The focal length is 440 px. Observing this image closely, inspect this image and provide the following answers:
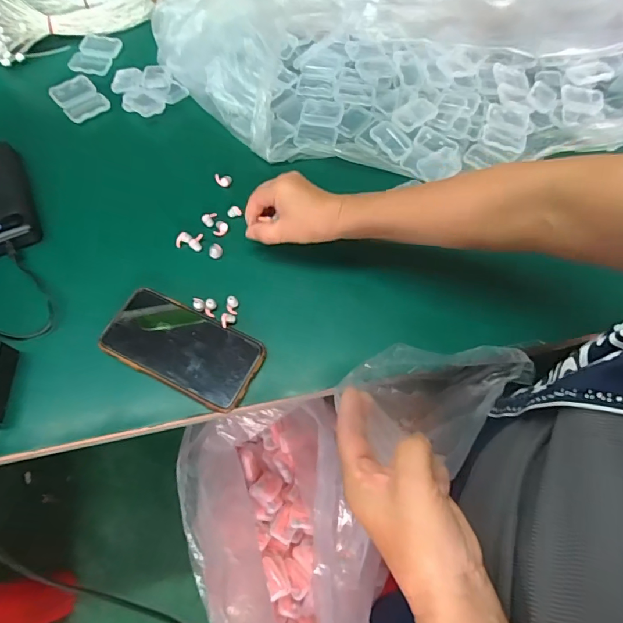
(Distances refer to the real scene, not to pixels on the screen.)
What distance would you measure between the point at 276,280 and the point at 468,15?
0.497m

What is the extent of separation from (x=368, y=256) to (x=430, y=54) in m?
0.339

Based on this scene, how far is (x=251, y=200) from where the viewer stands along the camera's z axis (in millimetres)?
474

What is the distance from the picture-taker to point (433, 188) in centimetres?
40.6

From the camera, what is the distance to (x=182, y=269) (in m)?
0.499

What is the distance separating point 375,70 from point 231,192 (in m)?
0.287

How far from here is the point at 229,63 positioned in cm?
59.5

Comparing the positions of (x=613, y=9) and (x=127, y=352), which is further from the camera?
(x=613, y=9)

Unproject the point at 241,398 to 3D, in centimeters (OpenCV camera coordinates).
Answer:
(-6.8, 8.5, 42.8)

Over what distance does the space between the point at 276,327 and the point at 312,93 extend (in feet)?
1.173

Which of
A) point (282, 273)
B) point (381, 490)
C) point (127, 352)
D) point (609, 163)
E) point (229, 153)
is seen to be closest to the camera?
point (381, 490)

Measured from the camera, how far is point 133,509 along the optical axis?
0.984 m

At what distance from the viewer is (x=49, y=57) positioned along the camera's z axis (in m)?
0.658

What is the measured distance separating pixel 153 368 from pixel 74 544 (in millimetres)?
829

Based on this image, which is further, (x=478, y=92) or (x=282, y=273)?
(x=478, y=92)

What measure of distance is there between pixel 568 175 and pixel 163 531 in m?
1.023

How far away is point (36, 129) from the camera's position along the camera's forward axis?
1.890 feet

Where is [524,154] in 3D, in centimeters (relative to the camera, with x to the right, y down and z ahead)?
(27.5, -20.3, 57.2)

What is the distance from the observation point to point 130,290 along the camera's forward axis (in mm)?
484

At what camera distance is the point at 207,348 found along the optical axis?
0.446m

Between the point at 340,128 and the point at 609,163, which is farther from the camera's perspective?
the point at 340,128

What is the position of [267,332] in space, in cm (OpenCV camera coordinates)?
(-4.6, 2.2, 46.8)

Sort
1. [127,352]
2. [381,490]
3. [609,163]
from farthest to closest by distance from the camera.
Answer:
[127,352], [609,163], [381,490]
